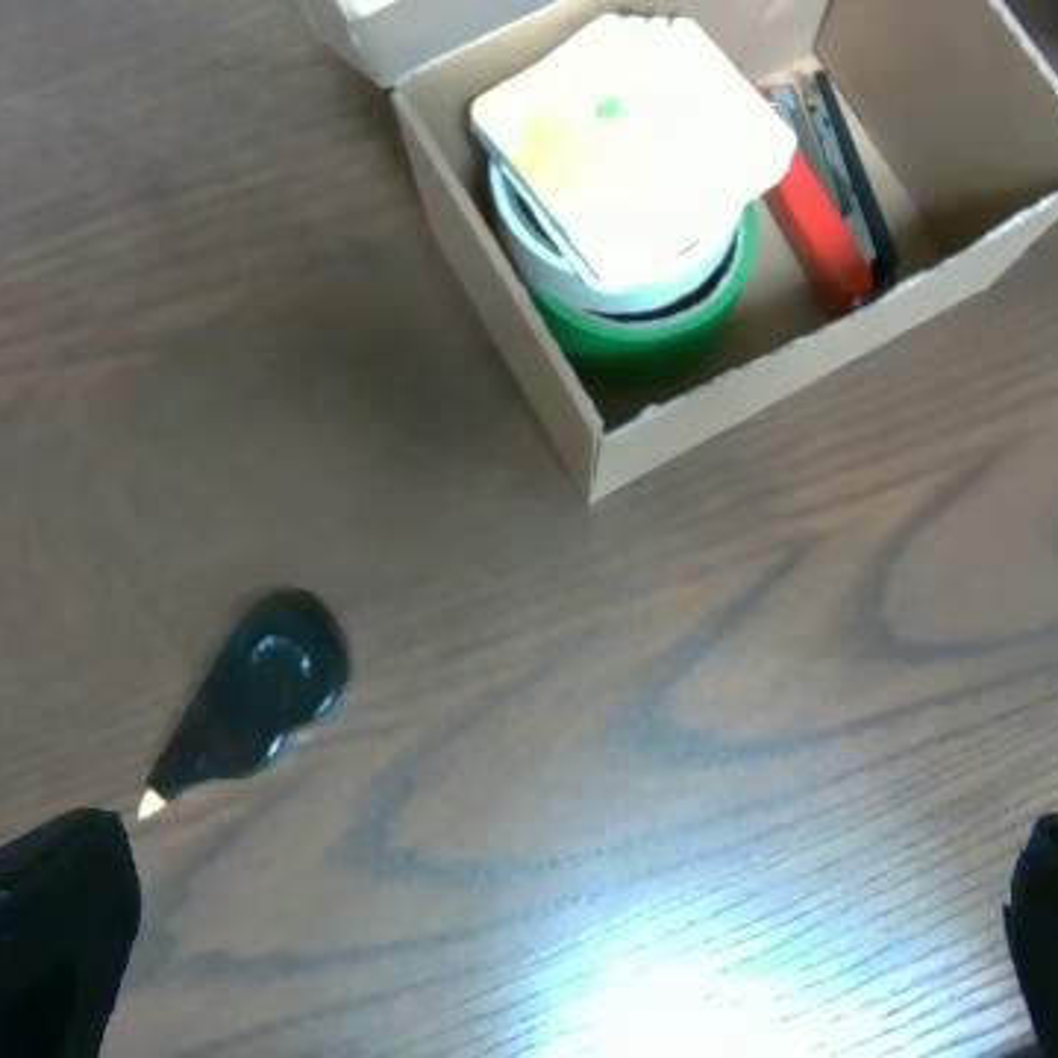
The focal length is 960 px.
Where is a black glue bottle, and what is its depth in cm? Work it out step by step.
Pixel: (271, 683)
Edges: (198, 686), (285, 740)
Size in pixels = sqrt((285 - 198)^2 + (740 - 686)^2) = 102 px
True size ≈ 3.9 cm
Depth = focal length * true size / size in pixels = 960 * 3.9 / 102 = 36.7 cm
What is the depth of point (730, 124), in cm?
30.4
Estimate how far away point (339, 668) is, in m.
0.36
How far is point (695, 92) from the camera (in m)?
0.31
